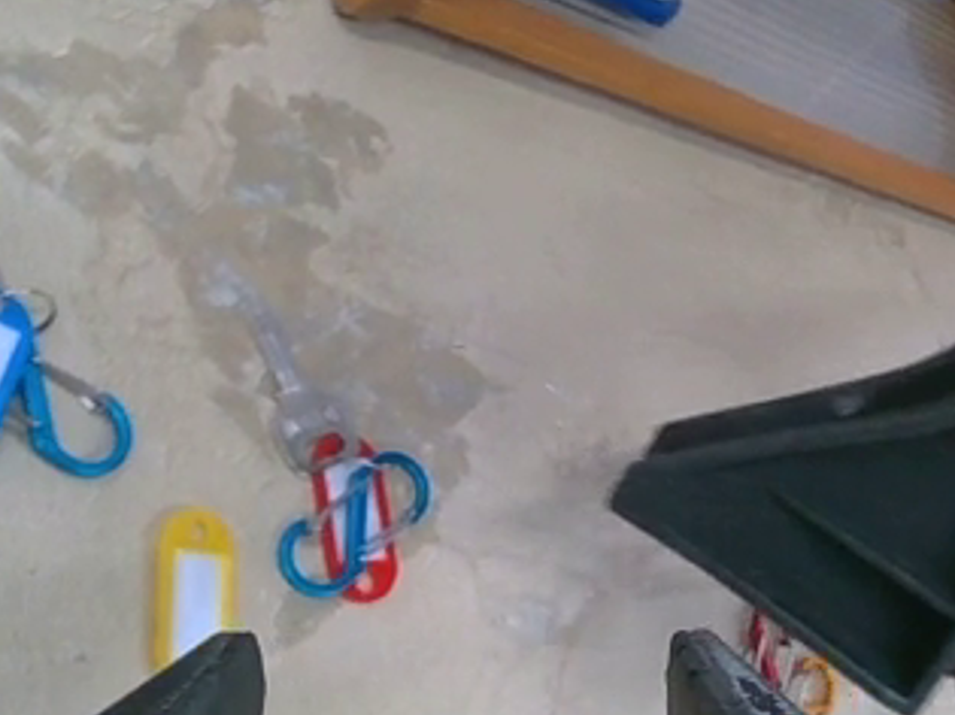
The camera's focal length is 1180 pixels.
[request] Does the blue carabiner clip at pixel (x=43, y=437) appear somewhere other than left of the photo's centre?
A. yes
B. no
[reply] B
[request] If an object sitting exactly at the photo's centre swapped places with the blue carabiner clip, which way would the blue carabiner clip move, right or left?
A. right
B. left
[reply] A
